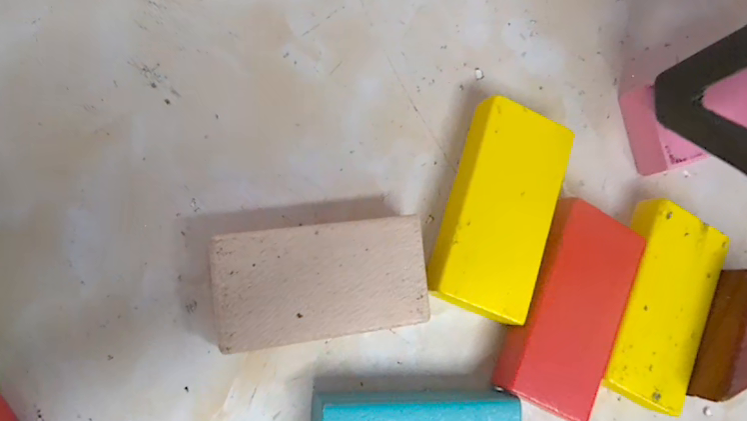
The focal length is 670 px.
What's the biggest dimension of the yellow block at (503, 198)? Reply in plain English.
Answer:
Somewhere around 61 millimeters.
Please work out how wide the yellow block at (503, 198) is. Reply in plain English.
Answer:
Best guess: 33 millimeters.
